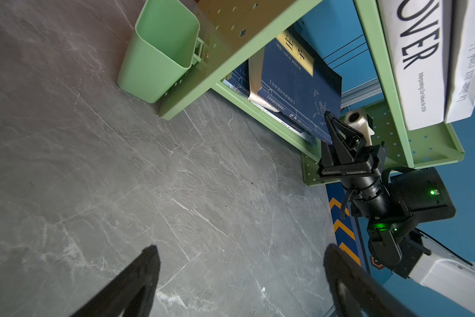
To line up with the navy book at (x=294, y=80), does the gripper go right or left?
right
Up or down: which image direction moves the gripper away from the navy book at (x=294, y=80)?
down
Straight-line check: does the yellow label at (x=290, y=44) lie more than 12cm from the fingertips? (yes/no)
yes
